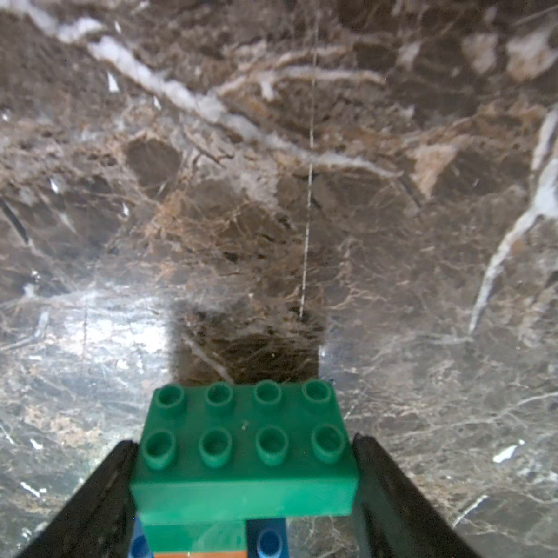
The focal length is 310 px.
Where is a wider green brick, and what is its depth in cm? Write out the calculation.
Position in the image: (271, 463)
Edge pixels: (140, 456), (350, 447)
Size in the image = √((350 - 140)² + (456 - 447)²) = 210 px
Physical size ≈ 5.9 cm
Depth = focal length × physical size / size in the image = 310 × 5.9 / 210 = 8.7 cm
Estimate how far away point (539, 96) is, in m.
0.091
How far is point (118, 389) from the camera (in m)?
0.125
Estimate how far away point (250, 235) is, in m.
0.104
